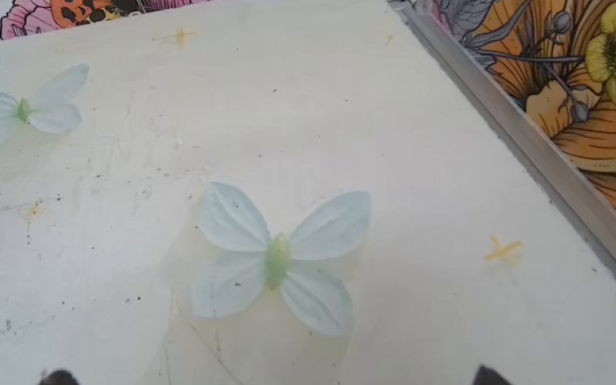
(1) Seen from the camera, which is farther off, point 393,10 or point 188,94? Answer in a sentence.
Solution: Of point 393,10 and point 188,94, the one with the larger depth is point 393,10.
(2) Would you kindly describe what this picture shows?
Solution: Pale blue-white butterflies with green bodies lie on a scuffed white surface with small yellowish cross marks, with colourful floral patterns visible beyond its edges.
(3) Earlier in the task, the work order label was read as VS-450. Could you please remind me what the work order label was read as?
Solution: The work order label was read as VS-450.
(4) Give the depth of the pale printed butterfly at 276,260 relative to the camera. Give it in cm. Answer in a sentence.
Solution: The camera's distance to the pale printed butterfly at 276,260 comes out to 21.8 centimeters.
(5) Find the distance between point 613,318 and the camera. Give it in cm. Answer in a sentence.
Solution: Relative to the camera, point 613,318 sits at a depth of 20.4 centimeters.
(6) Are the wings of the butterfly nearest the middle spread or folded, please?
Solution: They are spread open.
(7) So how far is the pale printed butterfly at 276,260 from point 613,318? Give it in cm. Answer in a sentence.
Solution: Measured in 3D, the distance from the pale printed butterfly at 276,260 to point 613,318 is 16.0 centimeters.
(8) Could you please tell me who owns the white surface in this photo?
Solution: Sorry, the photo can't show that.
